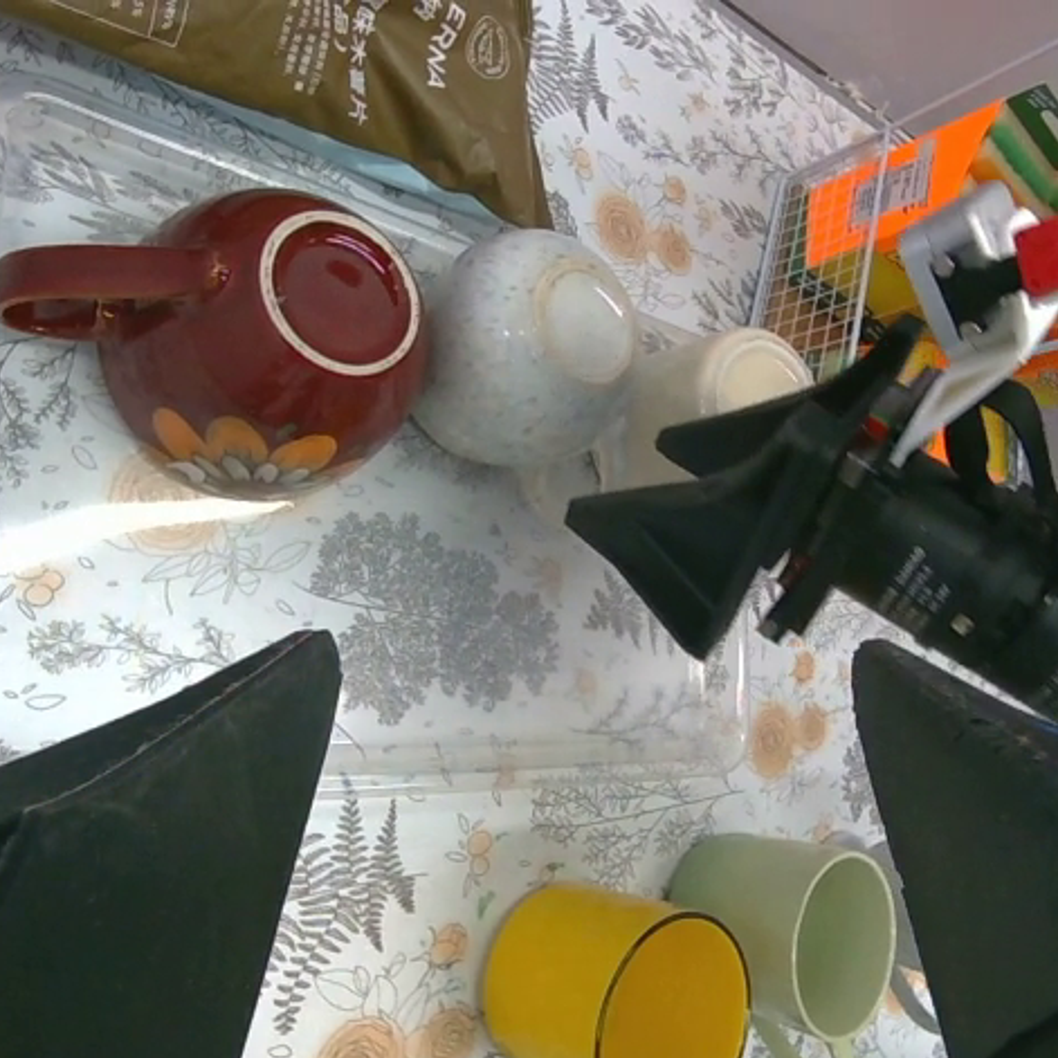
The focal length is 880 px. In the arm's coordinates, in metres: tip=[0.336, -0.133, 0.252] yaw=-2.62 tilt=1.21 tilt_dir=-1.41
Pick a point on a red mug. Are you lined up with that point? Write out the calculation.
Red mug: pixel (261, 335)
Where the gripper would land if it went straight down: (163, 680)
Gap right in the picture: about -0.006 m, after correcting for the viewing angle (in raw pixels, the point is right of the landing spot)
Gap up in the picture: about 0.105 m
Picture right, in the arm's axes = (cos(yaw), sin(yaw)) = (cos(-2.62), sin(-2.62)) = (-0.867, -0.498)
Picture up, in the arm's axes = (-sin(yaw), cos(yaw)) = (0.498, -0.867)
Move = gap right * picture right + gap up * picture up = -0.006 * (-0.867, -0.498) + 0.105 * (0.498, -0.867) = (0.057, -0.088) m
Goal = tip + move = (0.336, -0.133) + (0.057, -0.088) = (0.393, -0.221) m
Length of the move = sqrt(0.057^2 + (-0.088)^2) = 0.105 m
Lined up (within 0.02 m)? 0.105 >= 0.02, so no
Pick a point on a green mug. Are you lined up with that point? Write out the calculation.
Green mug: pixel (825, 964)
Where the gripper would land if it went straight down: (163, 680)
Gap right in the picture: about 0.319 m
Gap up in the picture: about -0.139 m
Picture right, in the arm's axes = (cos(yaw), sin(yaw)) = (cos(-2.62), sin(-2.62)) = (-0.867, -0.498)
Picture up, in the arm's axes = (-sin(yaw), cos(yaw)) = (0.498, -0.867)
Move = gap right * picture right + gap up * picture up = 0.319 * (-0.867, -0.498) + (-0.139) * (0.498, -0.867) = (-0.346, -0.038) m
Goal = tip + move = (0.336, -0.133) + (-0.346, -0.038) = (-0.010, -0.171) m
Length of the move = sqrt((-0.346)^2 + (-0.038)^2) = 0.348 m
Lined up (within 0.02 m)? 0.348 >= 0.02, so no
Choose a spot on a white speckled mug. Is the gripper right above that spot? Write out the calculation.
White speckled mug: pixel (535, 320)
Where the gripper would land if it went straight down: (163, 680)
Gap right in the picture: about 0.092 m
Gap up in the picture: about 0.136 m
Picture right, in the arm's axes = (cos(yaw), sin(yaw)) = (cos(-2.62), sin(-2.62)) = (-0.867, -0.498)
Picture up, in the arm's axes = (-sin(yaw), cos(yaw)) = (0.498, -0.867)
Move = gap right * picture right + gap up * picture up = 0.092 * (-0.867, -0.498) + 0.136 * (0.498, -0.867) = (-0.012, -0.164) m
Goal = tip + move = (0.336, -0.133) + (-0.012, -0.164) = (0.324, -0.297) m
Length of the move = sqrt((-0.012)^2 + (-0.164)^2) = 0.164 m
Lined up (within 0.02 m)? 0.164 >= 0.02, so no
